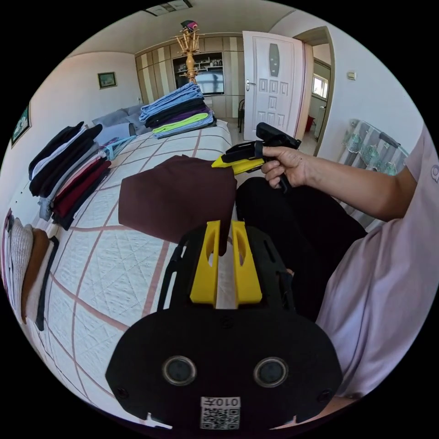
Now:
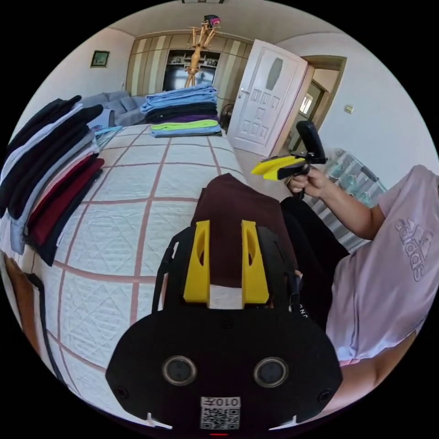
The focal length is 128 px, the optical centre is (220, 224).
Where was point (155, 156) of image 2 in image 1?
[149, 152]
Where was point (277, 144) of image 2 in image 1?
[298, 130]
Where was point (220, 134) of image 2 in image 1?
[215, 124]
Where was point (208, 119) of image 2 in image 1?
[199, 113]
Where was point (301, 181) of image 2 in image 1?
moved
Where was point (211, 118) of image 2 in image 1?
[201, 111]
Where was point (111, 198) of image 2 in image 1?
[111, 185]
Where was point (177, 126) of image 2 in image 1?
[173, 126]
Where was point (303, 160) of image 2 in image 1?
moved
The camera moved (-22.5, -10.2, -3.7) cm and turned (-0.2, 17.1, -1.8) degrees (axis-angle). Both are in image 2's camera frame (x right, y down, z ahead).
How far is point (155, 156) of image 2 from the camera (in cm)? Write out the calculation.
Same point in image 1: (149, 152)
Lens distortion: too large to triangulate
Depth: about 44.9 cm
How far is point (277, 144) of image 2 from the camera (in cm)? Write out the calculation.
Same point in image 1: (298, 130)
Lens distortion: too large to triangulate
Depth: about 221.9 cm
